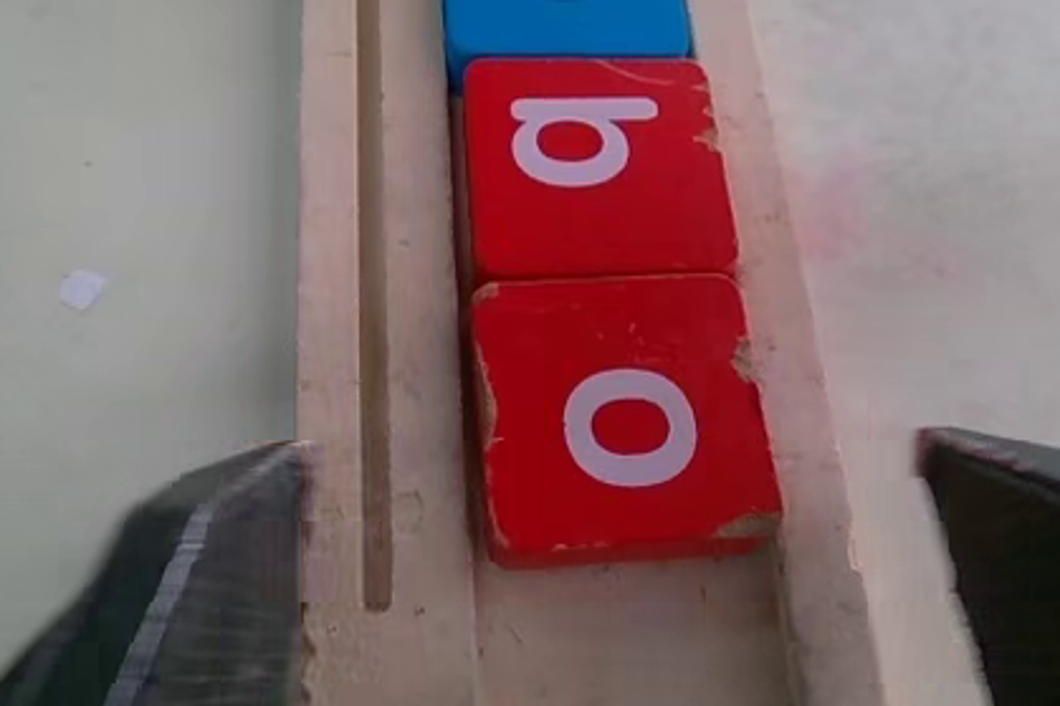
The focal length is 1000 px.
<question>What's the red letter block near (626, 444)'s width? Measure in centimetres.</question>
<answer>3.0 cm</answer>
<question>i need the depth for the red letter block near (626, 444)
Measure in centimetres.</question>
<answer>10.4 cm</answer>
